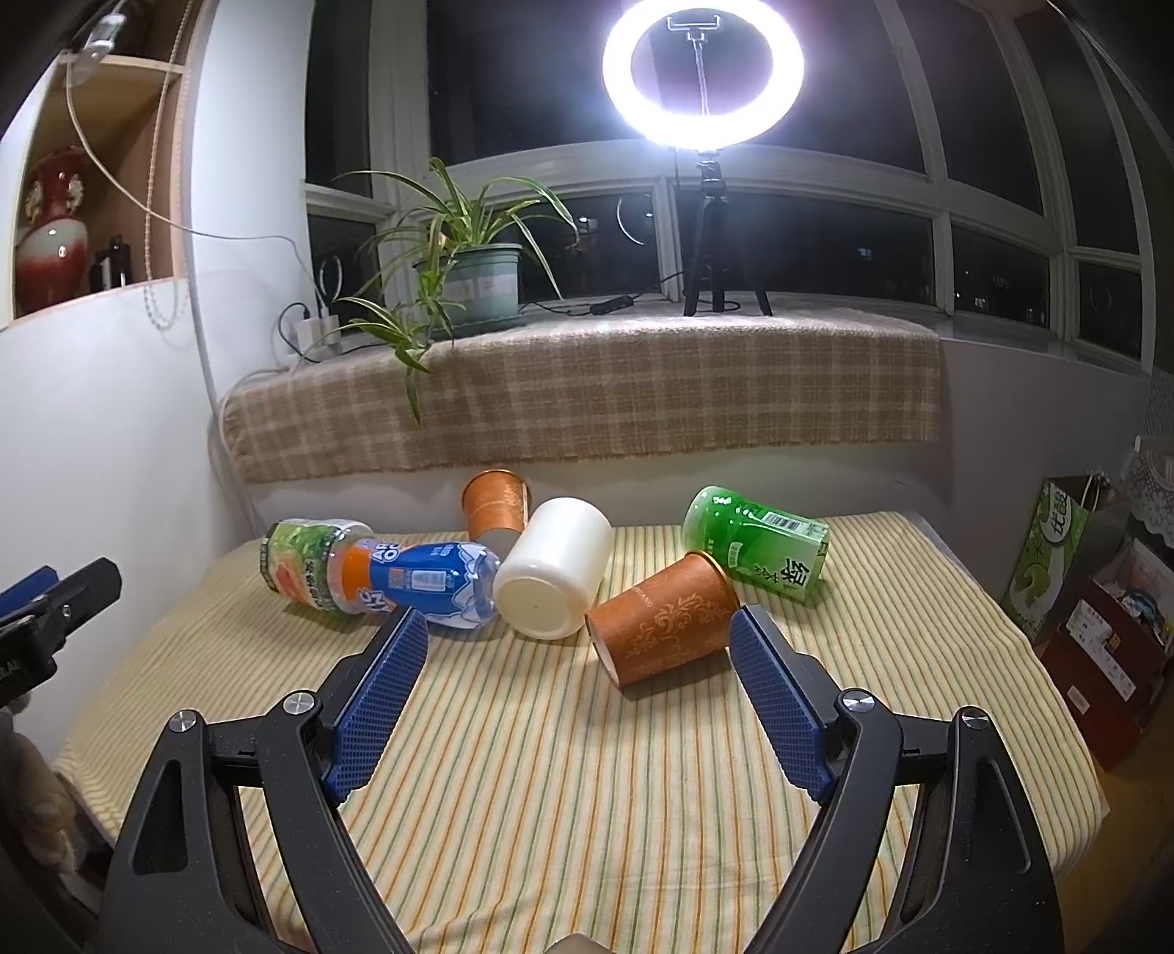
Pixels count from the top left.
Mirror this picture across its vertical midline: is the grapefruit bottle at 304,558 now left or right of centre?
right
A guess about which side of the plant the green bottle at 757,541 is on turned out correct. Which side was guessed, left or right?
right
